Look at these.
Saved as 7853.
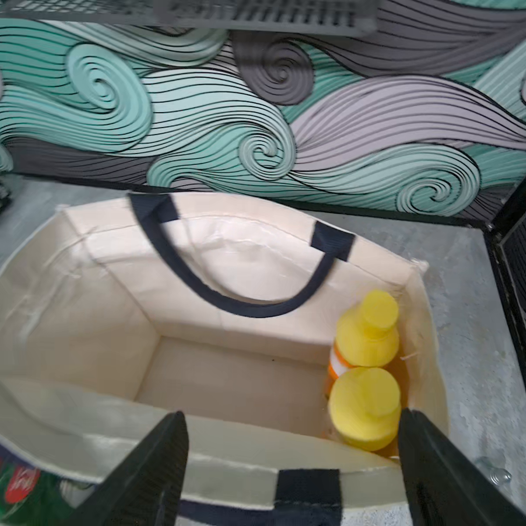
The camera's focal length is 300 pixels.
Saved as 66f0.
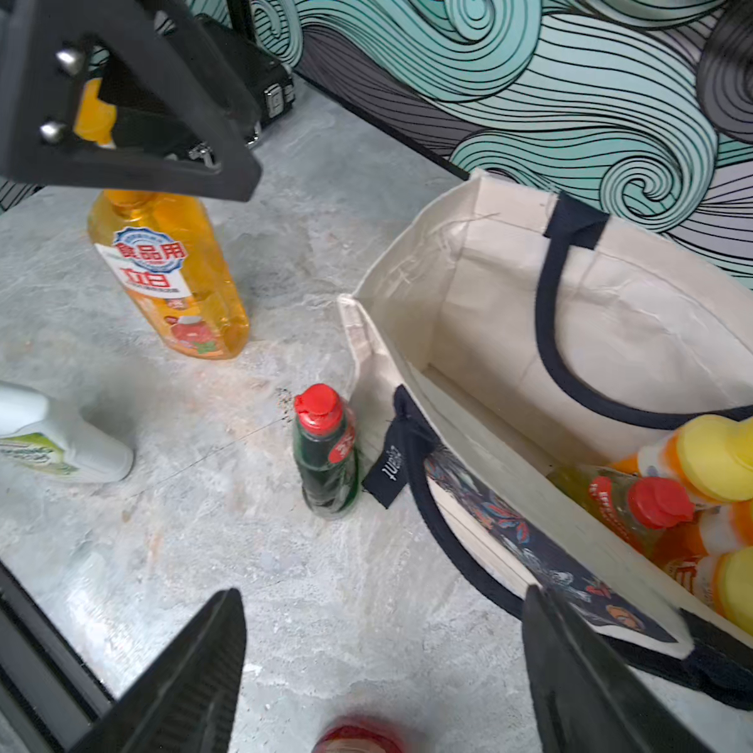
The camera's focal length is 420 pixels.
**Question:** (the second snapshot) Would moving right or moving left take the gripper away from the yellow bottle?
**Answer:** Left

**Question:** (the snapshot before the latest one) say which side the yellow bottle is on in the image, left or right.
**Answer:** Right

